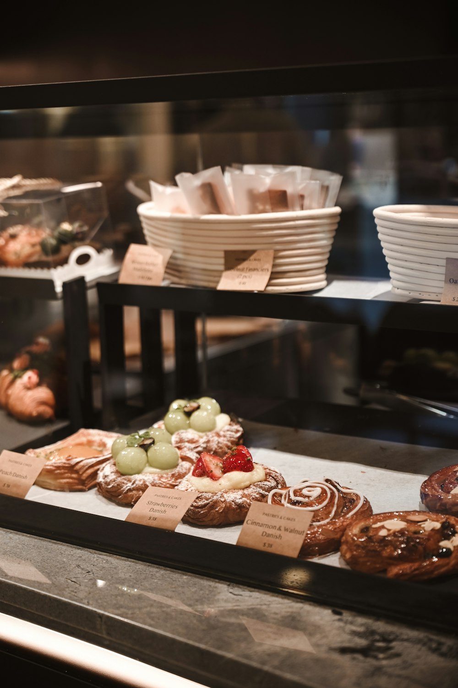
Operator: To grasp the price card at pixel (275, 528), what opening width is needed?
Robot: Around 7.0 centimeters.
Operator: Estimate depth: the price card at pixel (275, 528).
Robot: Around 112.2 centimeters.
